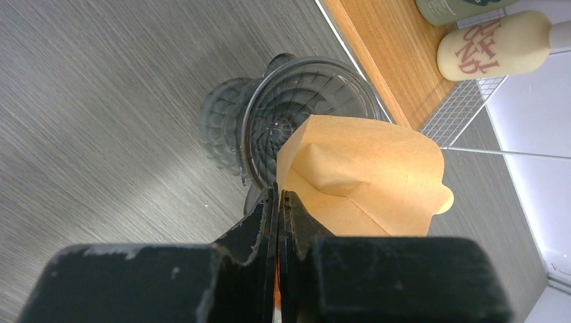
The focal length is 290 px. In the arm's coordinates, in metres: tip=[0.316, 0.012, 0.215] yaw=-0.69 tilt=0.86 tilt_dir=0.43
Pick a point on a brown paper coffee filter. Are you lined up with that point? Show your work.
Brown paper coffee filter: pixel (361, 166)
Where the gripper would land if it went straight down: (199, 159)
Gap right in the image ≈ 0.048 m
Gap up in the image ≈ 0.015 m (measured parallel to the ground, though from here the point appears below the landing spot)
Image right, in the arm's axes = (cos(yaw), sin(yaw)) = (cos(-0.69), sin(-0.69)) = (0.771, -0.637)
Image up, in the arm's axes = (-sin(yaw), cos(yaw)) = (0.637, 0.771)
Move = gap right × image right + gap up × image up = 0.048 × (0.771, -0.637) + 0.015 × (0.637, 0.771) = (0.047, -0.019) m
Target = tip + move = (0.316, 0.012) + (0.047, -0.019) = (0.363, -0.007) m
Distance to move = √(0.047² + (-0.019)²) = 0.051 m
Lined up (within 0.02 m)? 0.051 ≥ 0.02, so no
